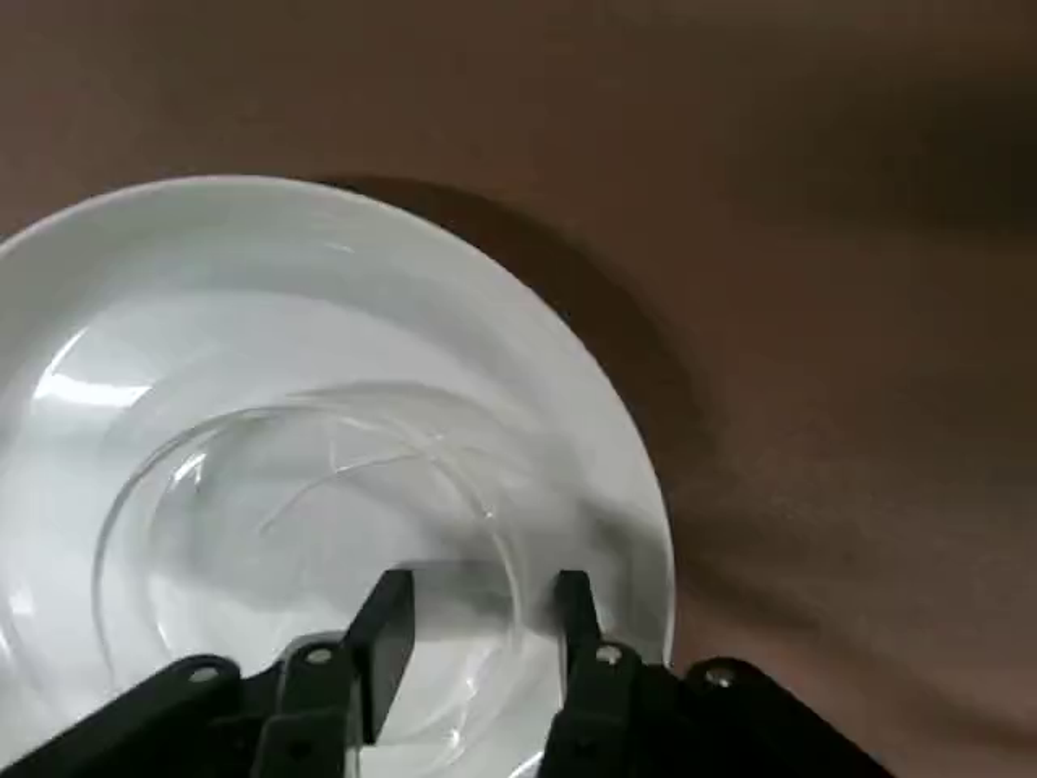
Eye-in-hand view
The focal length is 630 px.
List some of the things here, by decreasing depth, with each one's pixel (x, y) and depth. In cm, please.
- clear plastic lid: [250, 532]; 15.9 cm
- white plate: [132, 320]; 14.5 cm

